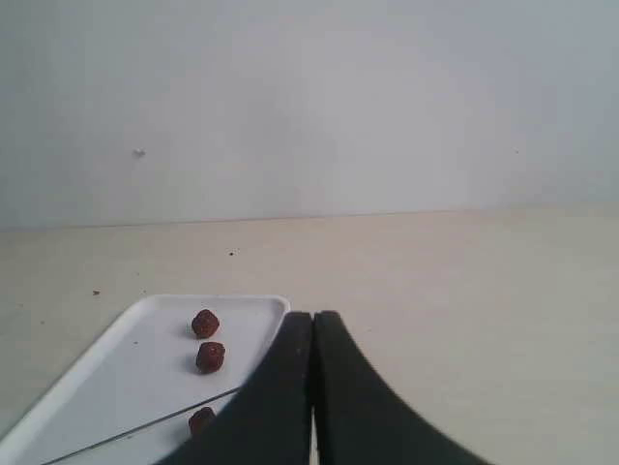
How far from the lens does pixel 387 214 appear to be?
687 millimetres

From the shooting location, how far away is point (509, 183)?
0.65 metres

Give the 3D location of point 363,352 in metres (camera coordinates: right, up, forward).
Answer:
(0.050, -0.124, 0.427)

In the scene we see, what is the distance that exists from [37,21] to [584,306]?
2.435 ft

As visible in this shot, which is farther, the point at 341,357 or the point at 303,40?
the point at 303,40

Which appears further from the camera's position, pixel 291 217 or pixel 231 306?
pixel 291 217

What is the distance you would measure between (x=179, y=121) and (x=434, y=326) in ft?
1.48

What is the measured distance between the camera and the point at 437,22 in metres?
0.57

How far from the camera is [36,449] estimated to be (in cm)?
36.3

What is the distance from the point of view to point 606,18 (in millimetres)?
541

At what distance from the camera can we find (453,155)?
2.106 ft

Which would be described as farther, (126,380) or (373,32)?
(373,32)

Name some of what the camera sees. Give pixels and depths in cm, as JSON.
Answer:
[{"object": "thin metal skewer", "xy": [146, 424], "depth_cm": 37.6}]

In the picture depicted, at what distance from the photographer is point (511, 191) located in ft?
2.14

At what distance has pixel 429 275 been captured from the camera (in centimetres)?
53.0

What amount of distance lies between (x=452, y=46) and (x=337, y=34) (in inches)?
5.52

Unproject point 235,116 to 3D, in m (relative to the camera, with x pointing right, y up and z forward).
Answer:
(-0.101, 0.134, 0.667)

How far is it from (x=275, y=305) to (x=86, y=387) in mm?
186
